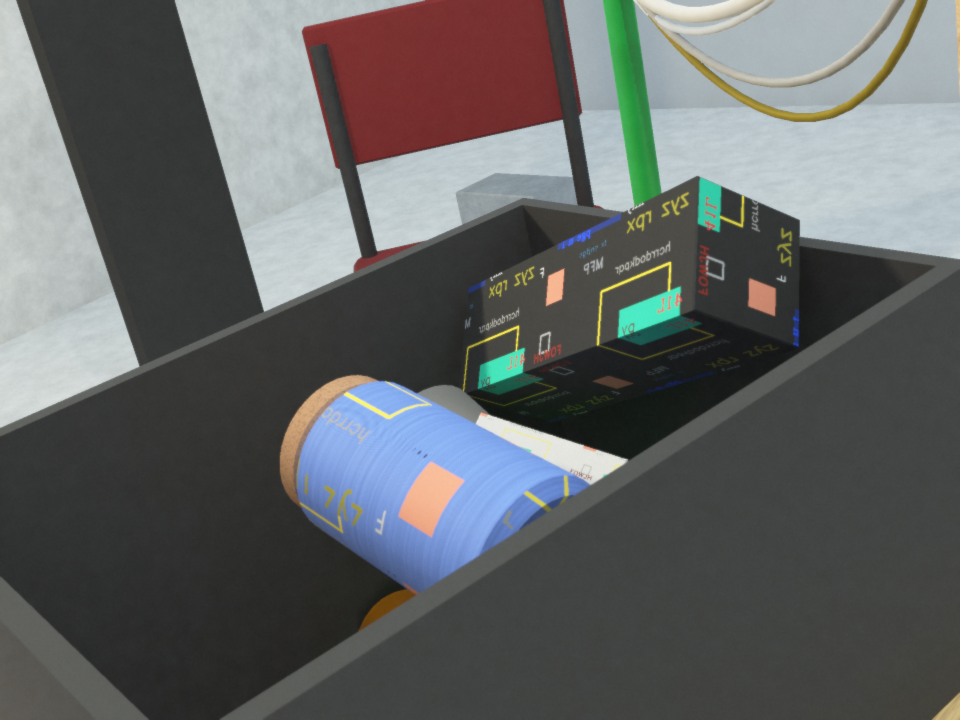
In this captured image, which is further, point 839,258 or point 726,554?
point 839,258

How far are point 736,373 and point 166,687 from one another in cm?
35.0

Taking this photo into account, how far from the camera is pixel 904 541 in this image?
54.9 cm

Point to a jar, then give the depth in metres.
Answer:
(411, 479), 0.507 metres

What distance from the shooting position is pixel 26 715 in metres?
0.468

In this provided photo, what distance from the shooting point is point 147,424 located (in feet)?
2.044

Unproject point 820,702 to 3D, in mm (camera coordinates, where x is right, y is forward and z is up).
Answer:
(147, 531, -148)

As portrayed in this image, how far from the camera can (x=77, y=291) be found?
374.0cm

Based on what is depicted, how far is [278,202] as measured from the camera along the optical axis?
4.300m

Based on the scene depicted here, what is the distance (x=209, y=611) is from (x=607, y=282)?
279 mm

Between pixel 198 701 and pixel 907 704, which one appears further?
pixel 198 701

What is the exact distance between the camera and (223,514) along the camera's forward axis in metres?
0.661

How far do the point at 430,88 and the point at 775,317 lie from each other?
1.514 metres

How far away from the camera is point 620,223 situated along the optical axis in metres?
0.607

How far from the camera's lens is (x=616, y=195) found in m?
3.714

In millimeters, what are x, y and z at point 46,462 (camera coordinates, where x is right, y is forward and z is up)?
(-209, 593, -49)

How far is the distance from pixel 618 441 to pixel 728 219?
237 millimetres

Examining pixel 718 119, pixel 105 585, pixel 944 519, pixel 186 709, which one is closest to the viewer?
pixel 944 519
